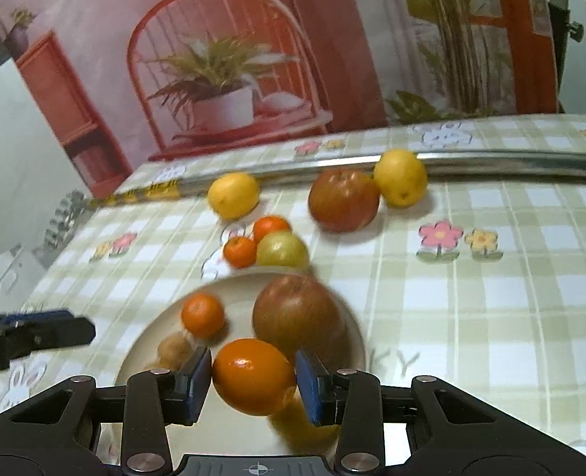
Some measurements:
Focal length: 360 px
What's the depth to the orange at (254, 377)? Answer in millimeters. Number only.

117

What distance separates the surface at (143, 456) from the camera? Answer in millimeters. Number only.

53

What is the depth value of the surface at (154, 250)? Answer in millimeters. Number only.

449

distance camera the plate at (146, 342)
Answer in millimeters. Number only.

282

From where this photo was taken, how far away is the surface at (494, 131)? Answer in millimeters. Number only.

443

What's the camera's distance to the surface at (193, 459)? Answer in millimeters. Number only.

54

Depth to the surface at (502, 388), please. Answer in millimeters. Number only.

195

Which one is more in the foreground, the surface at (14, 220) or the surface at (391, 39)?

surface at (391, 39)

